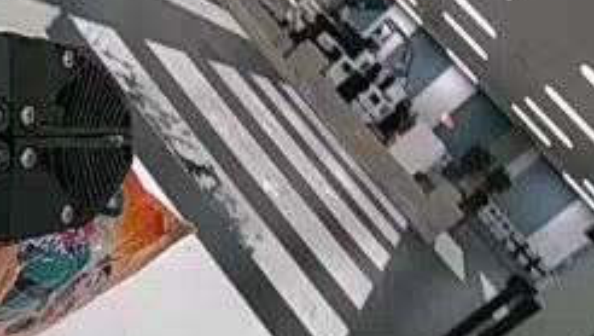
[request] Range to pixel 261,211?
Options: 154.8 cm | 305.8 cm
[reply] 305.8 cm
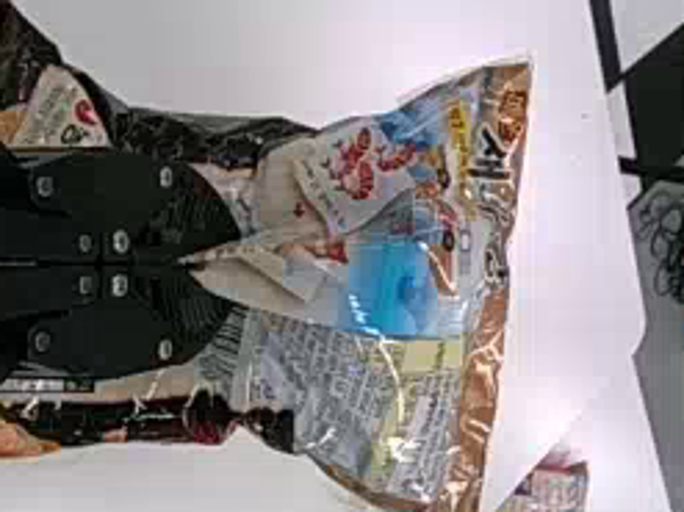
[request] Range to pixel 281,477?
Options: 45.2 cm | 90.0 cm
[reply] 45.2 cm
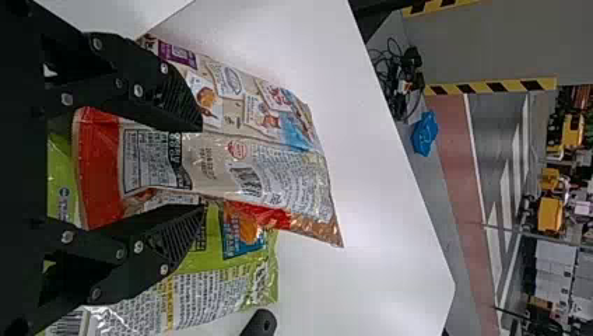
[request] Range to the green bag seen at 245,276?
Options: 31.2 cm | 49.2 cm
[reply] 31.2 cm
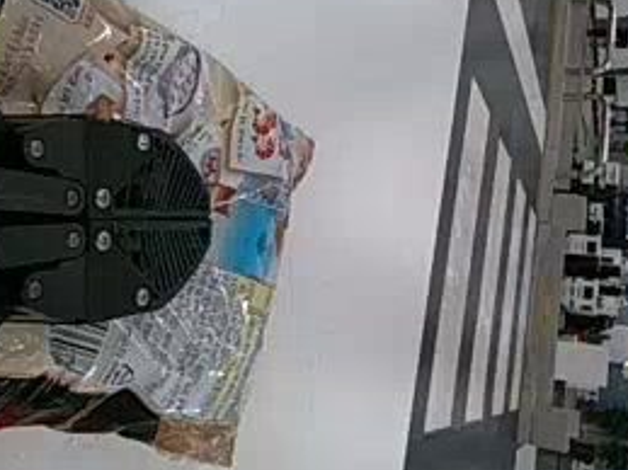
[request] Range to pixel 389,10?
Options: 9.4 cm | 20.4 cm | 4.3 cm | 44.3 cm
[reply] 44.3 cm
